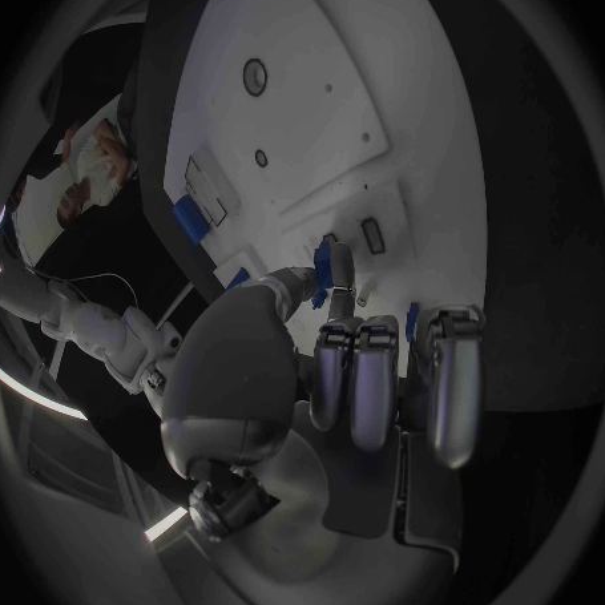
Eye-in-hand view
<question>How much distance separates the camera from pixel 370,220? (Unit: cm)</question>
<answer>Around 11.4 cm.</answer>
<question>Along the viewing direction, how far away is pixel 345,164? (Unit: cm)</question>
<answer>9.9 cm from the camera.</answer>
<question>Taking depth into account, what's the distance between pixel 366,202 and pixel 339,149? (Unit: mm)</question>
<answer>I'd say 33 mm.</answer>
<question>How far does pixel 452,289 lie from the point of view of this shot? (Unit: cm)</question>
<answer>That's 11.3 cm.</answer>
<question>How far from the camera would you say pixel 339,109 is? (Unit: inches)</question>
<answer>3.1 in from the camera.</answer>
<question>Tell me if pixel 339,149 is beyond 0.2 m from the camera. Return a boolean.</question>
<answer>false</answer>
